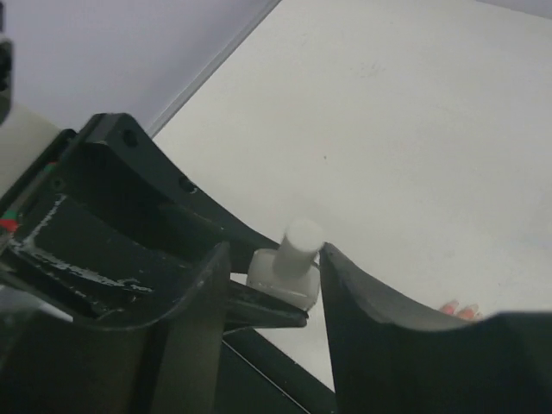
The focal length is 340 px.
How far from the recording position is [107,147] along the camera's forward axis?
0.136 m

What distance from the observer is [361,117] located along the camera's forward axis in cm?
55.8

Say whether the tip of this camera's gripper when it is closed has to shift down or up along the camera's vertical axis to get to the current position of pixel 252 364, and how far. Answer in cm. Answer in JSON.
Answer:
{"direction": "down", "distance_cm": 18.0}

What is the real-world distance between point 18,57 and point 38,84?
1.59 inches

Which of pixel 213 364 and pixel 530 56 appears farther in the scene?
pixel 530 56

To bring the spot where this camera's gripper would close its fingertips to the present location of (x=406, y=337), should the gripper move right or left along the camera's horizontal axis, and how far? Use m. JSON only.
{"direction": "right", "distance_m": 0.021}

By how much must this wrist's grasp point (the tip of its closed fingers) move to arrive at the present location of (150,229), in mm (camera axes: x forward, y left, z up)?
(21, 63, 8)

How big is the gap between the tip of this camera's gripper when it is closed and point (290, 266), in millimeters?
11

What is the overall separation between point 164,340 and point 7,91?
0.390 feet

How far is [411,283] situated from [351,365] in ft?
1.278

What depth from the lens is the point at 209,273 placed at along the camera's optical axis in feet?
0.350

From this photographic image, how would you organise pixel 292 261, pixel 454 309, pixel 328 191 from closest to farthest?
pixel 292 261 → pixel 454 309 → pixel 328 191

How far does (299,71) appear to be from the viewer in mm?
625

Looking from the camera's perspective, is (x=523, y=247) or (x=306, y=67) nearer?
(x=523, y=247)

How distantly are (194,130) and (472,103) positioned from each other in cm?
46.9

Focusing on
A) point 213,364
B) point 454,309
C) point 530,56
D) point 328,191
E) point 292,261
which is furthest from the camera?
point 530,56

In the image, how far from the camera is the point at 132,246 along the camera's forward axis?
135 millimetres

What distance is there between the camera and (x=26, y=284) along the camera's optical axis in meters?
0.126

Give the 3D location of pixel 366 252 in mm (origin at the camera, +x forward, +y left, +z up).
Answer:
(466, -125, -57)

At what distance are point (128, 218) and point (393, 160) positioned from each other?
44.3 centimetres

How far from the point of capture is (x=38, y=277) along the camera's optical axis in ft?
0.417

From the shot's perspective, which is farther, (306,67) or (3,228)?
(306,67)

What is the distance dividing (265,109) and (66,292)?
1.697 feet

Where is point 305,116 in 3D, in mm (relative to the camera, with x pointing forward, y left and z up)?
(579, -49, 164)

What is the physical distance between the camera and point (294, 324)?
0.169 meters

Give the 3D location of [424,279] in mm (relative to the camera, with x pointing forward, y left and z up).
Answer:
(439, -194, -89)

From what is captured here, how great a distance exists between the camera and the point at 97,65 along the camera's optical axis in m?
0.532
